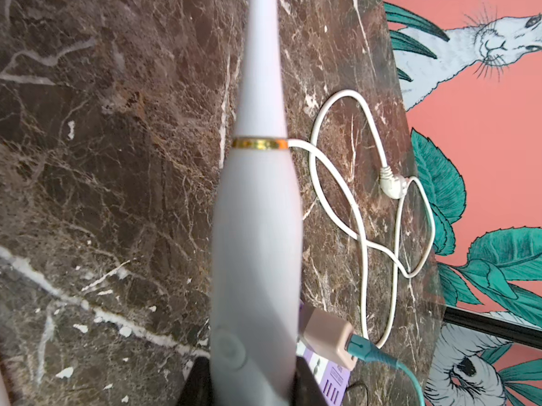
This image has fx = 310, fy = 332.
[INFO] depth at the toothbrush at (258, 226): 70 millimetres
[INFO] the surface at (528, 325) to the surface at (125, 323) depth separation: 614 millimetres
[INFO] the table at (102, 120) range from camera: 175 millimetres
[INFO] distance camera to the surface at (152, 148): 199 millimetres
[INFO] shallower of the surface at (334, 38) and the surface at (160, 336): the surface at (160, 336)
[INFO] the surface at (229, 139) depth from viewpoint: 248 millimetres
